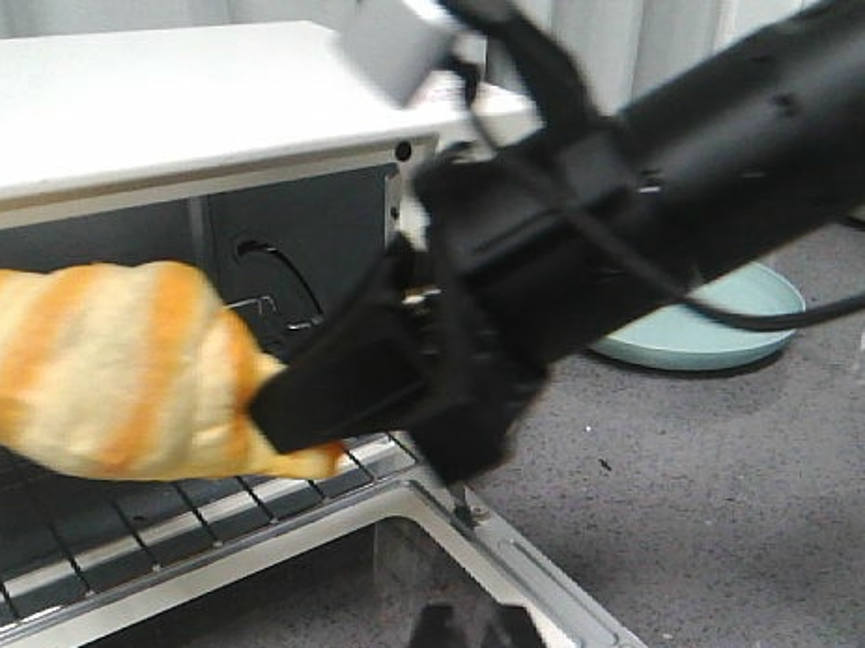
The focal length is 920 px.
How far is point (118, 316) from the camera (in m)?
0.266
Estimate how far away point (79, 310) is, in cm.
26.7
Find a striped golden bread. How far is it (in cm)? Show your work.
Pixel: (109, 372)
Edges: (107, 264), (110, 479)
Size in the image = √((110 - 107)² + (479 - 264)²) = 215 px
True size ≈ 6.4 cm
Distance from the camera = focal length · true size / size in the image = 920 · 6.4 / 215 = 27.4 cm
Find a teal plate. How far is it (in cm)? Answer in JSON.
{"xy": [673, 337], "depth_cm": 64.5}
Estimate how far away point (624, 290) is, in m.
0.245
